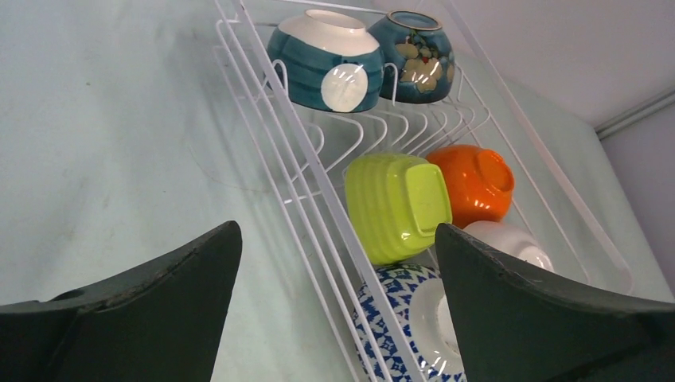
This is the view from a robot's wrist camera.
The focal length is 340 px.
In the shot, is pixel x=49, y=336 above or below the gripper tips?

Pixel x=49, y=336 appears below the gripper tips in the shot.

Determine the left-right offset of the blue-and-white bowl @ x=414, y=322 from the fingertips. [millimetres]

56 millimetres right, more or less.

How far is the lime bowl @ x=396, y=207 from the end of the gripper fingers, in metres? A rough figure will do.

Estimated at 0.13 metres.

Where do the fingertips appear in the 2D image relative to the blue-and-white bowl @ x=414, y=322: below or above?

The fingertips appear above the blue-and-white bowl @ x=414, y=322 in the 2D image.

